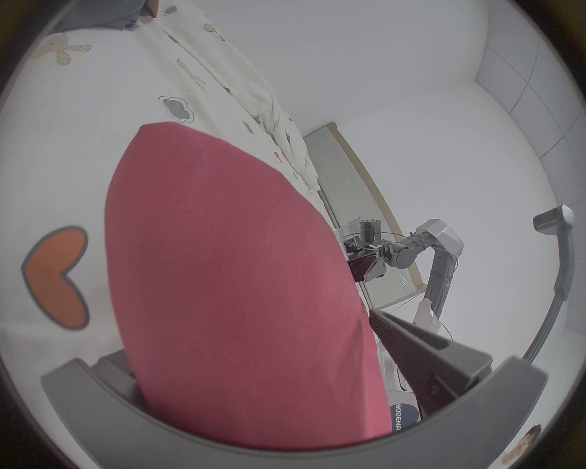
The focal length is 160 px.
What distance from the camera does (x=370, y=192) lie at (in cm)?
99.7

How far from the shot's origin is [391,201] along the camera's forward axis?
1.057 meters

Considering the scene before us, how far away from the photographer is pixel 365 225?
1.170 ft

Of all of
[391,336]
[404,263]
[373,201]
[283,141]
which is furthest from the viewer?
[373,201]

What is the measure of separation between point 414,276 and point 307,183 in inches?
33.55

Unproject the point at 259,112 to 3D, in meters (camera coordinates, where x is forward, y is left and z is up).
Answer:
(0.416, 0.105, 0.390)

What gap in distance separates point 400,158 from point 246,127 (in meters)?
1.277

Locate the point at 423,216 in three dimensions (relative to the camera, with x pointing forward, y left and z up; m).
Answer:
(0.947, -0.948, 0.141)

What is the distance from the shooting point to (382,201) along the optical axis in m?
1.018

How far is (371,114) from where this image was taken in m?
1.172

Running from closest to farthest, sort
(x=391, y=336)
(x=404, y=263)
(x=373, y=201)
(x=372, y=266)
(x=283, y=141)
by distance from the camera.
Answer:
(x=391, y=336)
(x=372, y=266)
(x=404, y=263)
(x=283, y=141)
(x=373, y=201)

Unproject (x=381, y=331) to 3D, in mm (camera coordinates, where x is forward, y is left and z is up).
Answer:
(74, -50, -54)

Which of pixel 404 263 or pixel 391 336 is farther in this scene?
pixel 404 263

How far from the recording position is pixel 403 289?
83.9 cm

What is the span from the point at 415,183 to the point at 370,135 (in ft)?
1.886

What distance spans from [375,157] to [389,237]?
0.690 m

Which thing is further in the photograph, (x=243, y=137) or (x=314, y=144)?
(x=314, y=144)

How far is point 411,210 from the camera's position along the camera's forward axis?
0.988 m

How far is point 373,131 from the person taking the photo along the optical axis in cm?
116.0

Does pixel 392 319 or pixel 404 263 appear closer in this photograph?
pixel 392 319

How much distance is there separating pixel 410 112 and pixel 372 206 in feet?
3.623

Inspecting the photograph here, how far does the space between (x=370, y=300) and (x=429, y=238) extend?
72.4 cm

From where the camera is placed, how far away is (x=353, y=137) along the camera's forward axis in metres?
1.229
